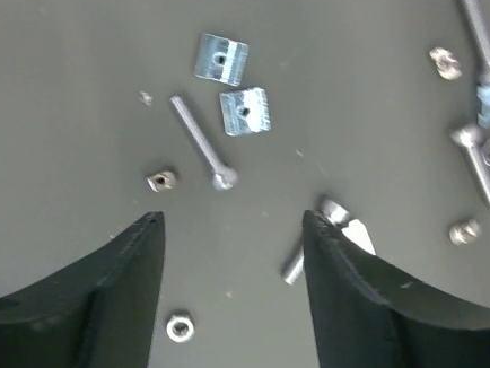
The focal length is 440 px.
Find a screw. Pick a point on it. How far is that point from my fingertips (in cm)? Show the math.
Where the fingertips would meet: at (232, 222), depth: about 14.9 cm
Screw: at (225, 178), depth: about 21.4 cm
Ahead = object depth - fingertip depth = 21.4 - 14.9 = 6.5 cm
Right of the fingertips: about -0.3 cm
Down from the fingertips: about -1.3 cm
Straight-line distance = sqrt(ahead^2 + right^2 + down^2) = sqrt(6.5^2 + (-0.3)^2 + (-1.3)^2) = 6.6 cm
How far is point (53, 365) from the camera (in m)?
0.06
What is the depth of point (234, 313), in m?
0.23
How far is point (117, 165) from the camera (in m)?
0.21
